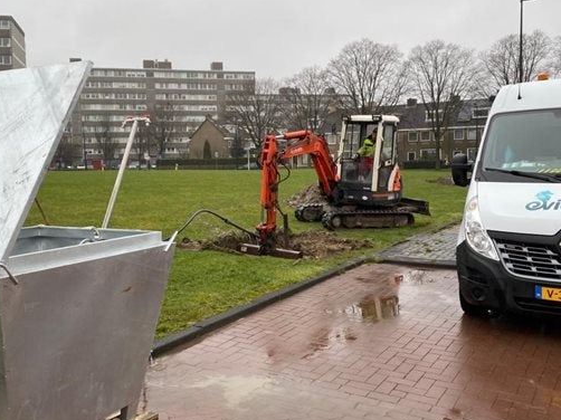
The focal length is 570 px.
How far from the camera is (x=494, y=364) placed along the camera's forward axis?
5.29 meters

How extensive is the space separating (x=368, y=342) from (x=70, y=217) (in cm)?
1329

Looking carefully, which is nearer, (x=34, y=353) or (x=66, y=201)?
(x=34, y=353)

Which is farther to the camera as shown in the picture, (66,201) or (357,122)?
(66,201)

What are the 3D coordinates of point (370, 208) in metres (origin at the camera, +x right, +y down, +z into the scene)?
(2.45, -0.05, 15.50)

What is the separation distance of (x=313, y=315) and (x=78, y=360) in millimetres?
4241

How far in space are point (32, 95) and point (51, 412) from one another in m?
1.65

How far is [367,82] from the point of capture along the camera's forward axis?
6202cm

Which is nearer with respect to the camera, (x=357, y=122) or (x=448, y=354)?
(x=448, y=354)

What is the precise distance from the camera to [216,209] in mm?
19377

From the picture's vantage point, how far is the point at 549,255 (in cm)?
546

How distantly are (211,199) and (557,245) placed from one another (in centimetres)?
1900

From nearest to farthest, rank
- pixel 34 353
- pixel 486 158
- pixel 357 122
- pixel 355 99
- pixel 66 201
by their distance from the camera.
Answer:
pixel 34 353 < pixel 486 158 < pixel 357 122 < pixel 66 201 < pixel 355 99

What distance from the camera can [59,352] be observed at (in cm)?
281

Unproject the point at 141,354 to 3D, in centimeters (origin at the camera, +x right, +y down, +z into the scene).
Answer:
(-85, 89, 348)

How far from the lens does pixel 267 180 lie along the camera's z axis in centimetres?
1078

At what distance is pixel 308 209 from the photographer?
53.1 feet

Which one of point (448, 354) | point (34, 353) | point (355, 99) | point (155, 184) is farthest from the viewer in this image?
point (355, 99)

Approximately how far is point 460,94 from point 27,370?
63244mm

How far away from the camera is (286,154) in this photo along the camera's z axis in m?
12.2

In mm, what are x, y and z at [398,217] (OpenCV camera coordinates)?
(3208, 192, 15520)

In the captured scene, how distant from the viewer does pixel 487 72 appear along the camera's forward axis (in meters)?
56.8

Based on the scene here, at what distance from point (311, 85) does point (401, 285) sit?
216 ft
